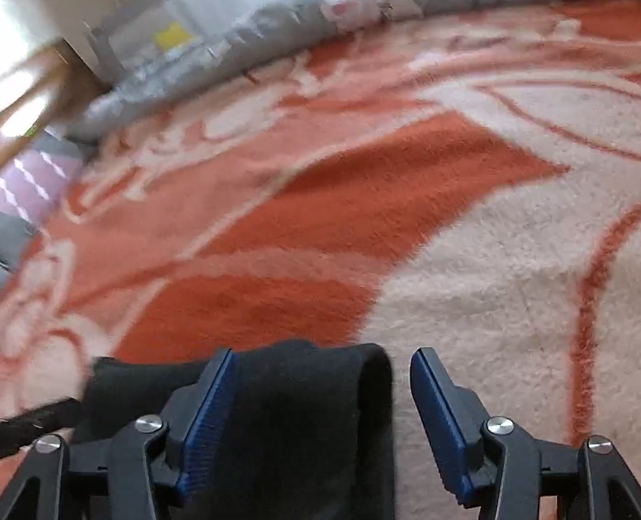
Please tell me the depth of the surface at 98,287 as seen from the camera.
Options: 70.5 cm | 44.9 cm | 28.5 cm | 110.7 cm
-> 44.9 cm
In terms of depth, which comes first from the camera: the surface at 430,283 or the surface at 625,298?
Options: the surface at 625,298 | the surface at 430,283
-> the surface at 625,298
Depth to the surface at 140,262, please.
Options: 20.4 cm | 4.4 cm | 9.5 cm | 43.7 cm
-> 43.7 cm
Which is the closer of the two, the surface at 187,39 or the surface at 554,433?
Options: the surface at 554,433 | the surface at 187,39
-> the surface at 554,433
